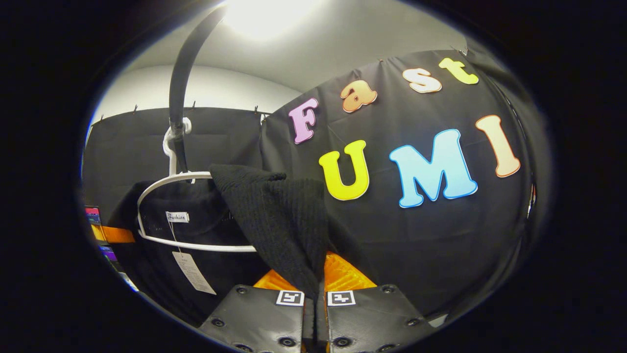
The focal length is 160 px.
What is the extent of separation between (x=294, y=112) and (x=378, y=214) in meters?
0.939

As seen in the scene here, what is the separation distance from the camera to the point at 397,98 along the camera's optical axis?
608 millimetres

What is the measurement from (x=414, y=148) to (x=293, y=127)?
80.5cm

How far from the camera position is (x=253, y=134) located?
119.3 cm

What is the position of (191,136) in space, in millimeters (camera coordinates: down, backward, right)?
(-414, -952, -1024)

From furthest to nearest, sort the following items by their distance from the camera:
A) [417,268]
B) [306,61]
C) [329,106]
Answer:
1. [306,61]
2. [329,106]
3. [417,268]

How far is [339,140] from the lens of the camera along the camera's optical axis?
2.746 feet

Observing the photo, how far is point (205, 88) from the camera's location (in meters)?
1.397

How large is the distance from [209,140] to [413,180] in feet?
4.716

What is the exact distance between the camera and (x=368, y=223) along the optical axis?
2.334 feet

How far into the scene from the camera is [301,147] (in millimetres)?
1010

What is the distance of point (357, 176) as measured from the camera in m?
0.767

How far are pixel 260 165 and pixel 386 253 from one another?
42.77 inches

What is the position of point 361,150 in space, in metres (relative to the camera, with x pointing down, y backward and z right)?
(-0.168, -0.755, 0.235)

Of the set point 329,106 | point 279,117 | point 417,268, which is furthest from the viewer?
point 279,117

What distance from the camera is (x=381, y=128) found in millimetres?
682

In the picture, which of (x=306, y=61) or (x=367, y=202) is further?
(x=306, y=61)

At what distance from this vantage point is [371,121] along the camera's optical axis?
0.715 metres

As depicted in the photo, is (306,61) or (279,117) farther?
(306,61)

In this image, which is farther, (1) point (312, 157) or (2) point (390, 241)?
(1) point (312, 157)

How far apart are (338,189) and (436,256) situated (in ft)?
2.121

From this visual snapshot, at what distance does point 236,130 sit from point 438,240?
1.585 meters

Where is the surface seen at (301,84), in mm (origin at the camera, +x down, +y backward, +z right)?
(-1865, -2228, -236)
